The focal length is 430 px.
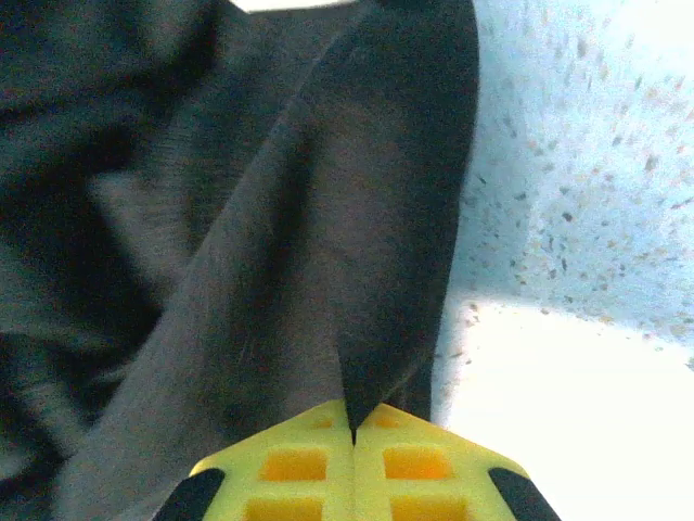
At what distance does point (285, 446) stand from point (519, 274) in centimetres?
8.7

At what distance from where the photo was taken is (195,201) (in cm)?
17.3

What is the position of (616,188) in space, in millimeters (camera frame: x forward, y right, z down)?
(112, 72, -20)

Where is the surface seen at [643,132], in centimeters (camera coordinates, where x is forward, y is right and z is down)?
(10.9, 7.6, -3.4)

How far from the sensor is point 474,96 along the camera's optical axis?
0.13 m

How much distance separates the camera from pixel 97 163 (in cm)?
18.6

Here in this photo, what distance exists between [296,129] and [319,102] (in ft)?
0.04

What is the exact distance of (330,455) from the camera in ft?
0.22

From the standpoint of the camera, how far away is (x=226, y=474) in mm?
62

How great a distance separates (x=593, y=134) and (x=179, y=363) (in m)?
0.15

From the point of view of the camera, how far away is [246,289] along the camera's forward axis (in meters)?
0.14

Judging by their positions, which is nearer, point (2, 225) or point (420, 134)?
point (420, 134)

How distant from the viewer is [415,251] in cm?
12.8

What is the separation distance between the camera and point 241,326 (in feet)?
0.48

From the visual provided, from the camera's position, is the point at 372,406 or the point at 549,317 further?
the point at 549,317

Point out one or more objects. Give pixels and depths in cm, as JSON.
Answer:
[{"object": "t-shirt", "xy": [358, 250], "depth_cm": 13.0}]

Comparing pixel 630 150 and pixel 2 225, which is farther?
pixel 2 225
